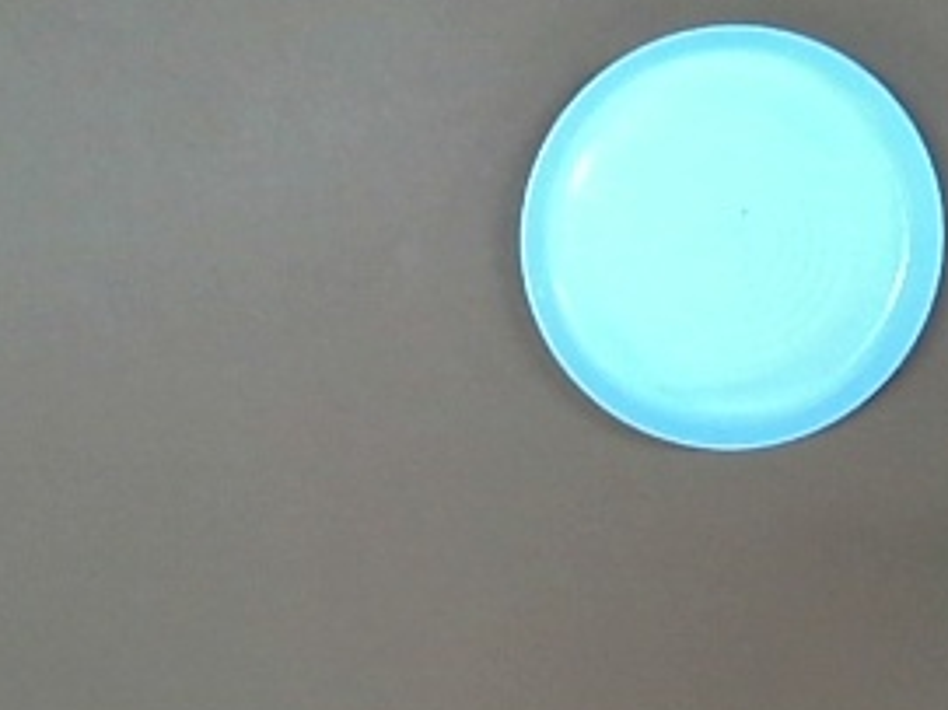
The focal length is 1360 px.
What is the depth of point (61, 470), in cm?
65.6
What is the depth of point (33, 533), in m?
0.66
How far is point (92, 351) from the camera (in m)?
0.64
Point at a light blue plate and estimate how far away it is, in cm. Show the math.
Pixel: (732, 229)
Opposite edges: (732, 26), (732, 449)
Span in pixels = 449 - 26 = 423 px
Real span ≈ 18.5 cm
Distance from the camera = focal length · real span / span in pixels = 1360 · 18.5 / 423 = 59.5 cm
